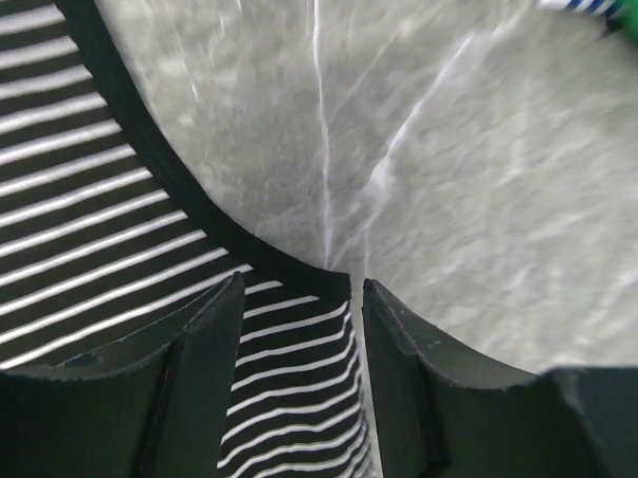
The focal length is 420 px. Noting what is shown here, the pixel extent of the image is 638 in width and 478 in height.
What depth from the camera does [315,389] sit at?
19.3 centimetres

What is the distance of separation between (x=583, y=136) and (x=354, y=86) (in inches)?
5.57

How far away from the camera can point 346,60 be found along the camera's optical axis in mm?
173

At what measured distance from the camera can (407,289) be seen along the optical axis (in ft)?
0.67

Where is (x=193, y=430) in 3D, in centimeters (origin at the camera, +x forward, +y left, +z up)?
(9.3, 2.8, -4.3)

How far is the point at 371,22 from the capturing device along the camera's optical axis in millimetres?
174

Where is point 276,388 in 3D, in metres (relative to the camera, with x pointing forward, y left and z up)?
(0.186, 0.019, -0.067)

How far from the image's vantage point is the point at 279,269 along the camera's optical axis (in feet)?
0.58

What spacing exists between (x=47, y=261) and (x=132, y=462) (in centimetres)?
10.6

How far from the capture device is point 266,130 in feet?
0.55

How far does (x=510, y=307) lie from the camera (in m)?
0.23

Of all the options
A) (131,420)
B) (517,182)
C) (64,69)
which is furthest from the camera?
(517,182)

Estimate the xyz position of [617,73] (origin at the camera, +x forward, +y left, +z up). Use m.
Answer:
(0.228, -0.167, 0.093)

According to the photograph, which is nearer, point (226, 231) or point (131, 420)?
point (131, 420)

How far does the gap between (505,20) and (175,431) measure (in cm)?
21.9

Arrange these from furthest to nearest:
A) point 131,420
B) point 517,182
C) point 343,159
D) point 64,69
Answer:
point 517,182, point 343,159, point 64,69, point 131,420

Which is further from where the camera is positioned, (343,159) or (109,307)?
(343,159)

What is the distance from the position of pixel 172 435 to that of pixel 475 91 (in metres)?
0.19

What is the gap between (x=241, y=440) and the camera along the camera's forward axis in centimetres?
18.3

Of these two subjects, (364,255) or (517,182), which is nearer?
(364,255)

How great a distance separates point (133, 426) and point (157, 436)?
0.01 metres

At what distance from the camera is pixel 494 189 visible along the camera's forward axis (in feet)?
0.69

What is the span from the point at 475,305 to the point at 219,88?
165mm
